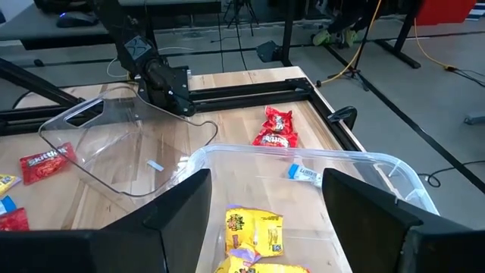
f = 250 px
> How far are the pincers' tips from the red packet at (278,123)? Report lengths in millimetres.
440 mm away.
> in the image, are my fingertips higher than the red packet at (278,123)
No.
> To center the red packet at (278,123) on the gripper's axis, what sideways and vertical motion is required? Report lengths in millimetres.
Move the gripper 57 mm to the right and 109 mm down.
